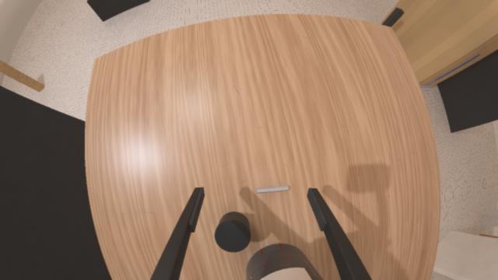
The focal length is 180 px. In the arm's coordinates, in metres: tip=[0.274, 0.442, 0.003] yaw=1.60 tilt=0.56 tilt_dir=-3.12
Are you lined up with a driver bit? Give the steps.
Driver bit: at (272, 189)
Where the gripper would land: (253, 186)
Offset right in the picture ≈ 0.021 m
Offset up in the picture ≈ -0.003 m
Picture right, in the arm's axes = (cos(yaw), sin(yaw)) = (cos(1.60), sin(1.60)) = (-0.029, 1.000)
Picture up, in the arm's axes = (-sin(yaw), cos(yaw)) = (-1.000, -0.029)
Move = offset right × picture right + offset up × picture up = 0.021 × (-0.029, 1.000) + (-0.003) × (-1.000, -0.029) = (0.002, 0.021) m
Target = tip + move = (0.274, 0.442) + (0.002, 0.021) = (0.276, 0.463) m
Length of the move = √(0.002² + 0.021²) = 0.021 m
Lined up (within 0.02 m)? 0.021 ≥ 0.02, so no
